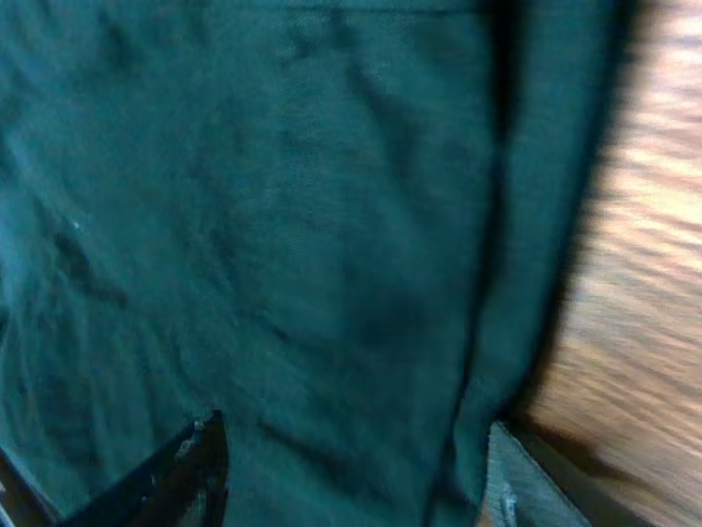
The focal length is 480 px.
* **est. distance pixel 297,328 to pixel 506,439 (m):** 0.054
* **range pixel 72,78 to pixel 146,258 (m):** 0.063
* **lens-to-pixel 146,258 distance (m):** 0.154
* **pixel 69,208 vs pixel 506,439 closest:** pixel 506,439
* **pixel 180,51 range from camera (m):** 0.120
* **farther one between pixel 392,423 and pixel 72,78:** pixel 72,78
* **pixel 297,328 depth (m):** 0.116
